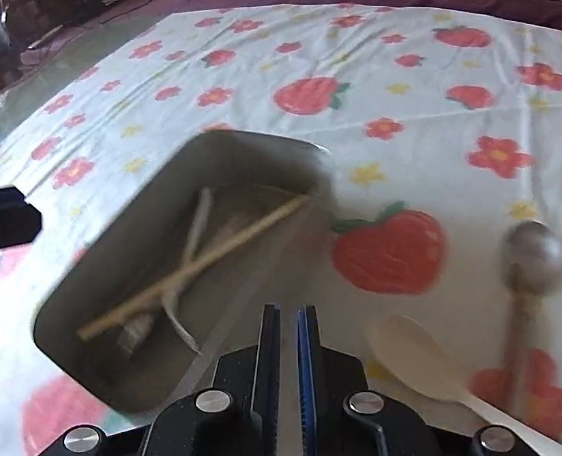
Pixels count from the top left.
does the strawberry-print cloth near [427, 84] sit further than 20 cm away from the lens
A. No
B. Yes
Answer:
B.
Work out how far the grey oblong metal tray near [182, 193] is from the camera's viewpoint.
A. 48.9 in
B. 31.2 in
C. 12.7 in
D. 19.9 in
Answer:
C.
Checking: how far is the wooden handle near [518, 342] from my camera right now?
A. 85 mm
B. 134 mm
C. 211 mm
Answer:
C.
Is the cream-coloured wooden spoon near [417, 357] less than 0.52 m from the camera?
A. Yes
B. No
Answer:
A.
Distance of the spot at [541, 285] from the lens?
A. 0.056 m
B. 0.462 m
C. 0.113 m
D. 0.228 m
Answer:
D.
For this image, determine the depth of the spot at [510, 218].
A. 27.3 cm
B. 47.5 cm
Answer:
A.
